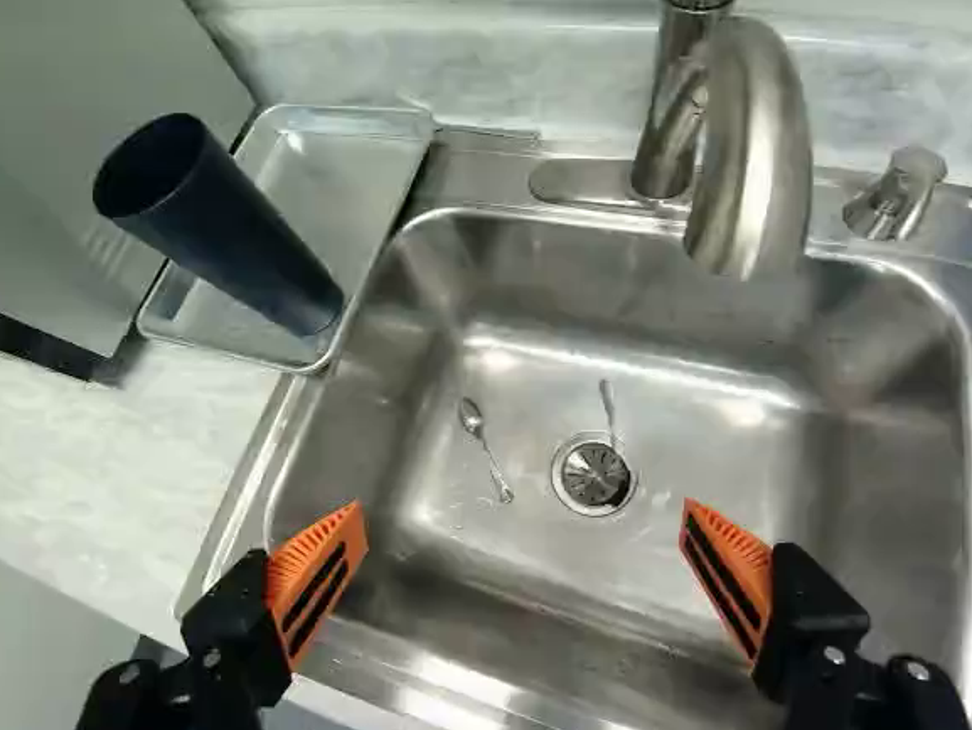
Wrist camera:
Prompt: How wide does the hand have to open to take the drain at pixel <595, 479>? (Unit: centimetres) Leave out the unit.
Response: 10.0

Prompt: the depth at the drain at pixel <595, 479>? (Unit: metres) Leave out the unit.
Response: 0.541

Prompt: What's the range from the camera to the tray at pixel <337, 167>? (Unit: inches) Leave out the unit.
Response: 18.8

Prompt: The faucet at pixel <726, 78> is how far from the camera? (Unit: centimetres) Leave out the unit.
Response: 17.0

